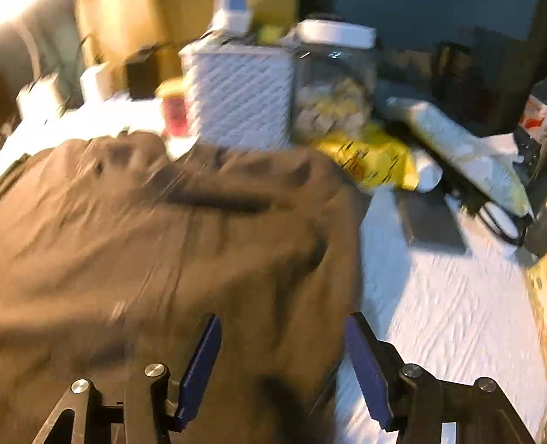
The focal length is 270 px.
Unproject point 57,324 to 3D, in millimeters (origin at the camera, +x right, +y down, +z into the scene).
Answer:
(-138, 60, 120)

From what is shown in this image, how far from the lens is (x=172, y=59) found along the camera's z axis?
297 millimetres

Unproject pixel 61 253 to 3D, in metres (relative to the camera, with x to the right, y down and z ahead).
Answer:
(-0.168, 0.020, 0.163)

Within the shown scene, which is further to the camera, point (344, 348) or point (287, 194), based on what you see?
point (287, 194)

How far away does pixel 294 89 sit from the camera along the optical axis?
0.212 meters

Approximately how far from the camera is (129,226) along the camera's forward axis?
0.610ft

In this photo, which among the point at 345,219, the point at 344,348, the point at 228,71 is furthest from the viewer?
the point at 228,71

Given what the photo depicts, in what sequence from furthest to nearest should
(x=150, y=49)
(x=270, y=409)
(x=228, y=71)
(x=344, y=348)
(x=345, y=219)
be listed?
(x=150, y=49)
(x=228, y=71)
(x=345, y=219)
(x=344, y=348)
(x=270, y=409)

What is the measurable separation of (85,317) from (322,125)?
0.764 feet

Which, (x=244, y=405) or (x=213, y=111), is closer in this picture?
(x=244, y=405)

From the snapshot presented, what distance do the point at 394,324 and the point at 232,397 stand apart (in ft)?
0.354

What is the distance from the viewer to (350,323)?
0.103 m

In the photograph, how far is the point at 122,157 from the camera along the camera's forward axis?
223 millimetres

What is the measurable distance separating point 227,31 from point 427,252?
27.0cm

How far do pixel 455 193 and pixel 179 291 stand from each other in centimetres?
26.7

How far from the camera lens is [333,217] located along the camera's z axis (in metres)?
0.183

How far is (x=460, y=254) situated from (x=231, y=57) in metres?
0.254

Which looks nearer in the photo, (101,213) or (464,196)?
(101,213)

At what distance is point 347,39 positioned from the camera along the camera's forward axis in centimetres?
17.2

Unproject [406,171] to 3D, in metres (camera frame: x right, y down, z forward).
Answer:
(0.120, -0.048, 0.221)

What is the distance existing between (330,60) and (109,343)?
0.249 metres

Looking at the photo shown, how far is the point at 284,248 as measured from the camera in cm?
17.5

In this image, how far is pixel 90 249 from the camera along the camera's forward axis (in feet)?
0.552
